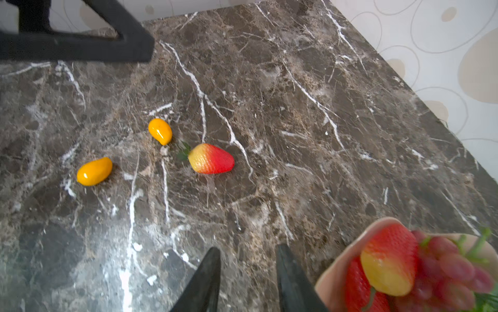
planar fingertip move to the fruit bowl near [336, 269]	right 3.4 inches, down 3.2 inches
fingertip advance needed to reach the fruit bowl near [336, 269]	1.6 inches
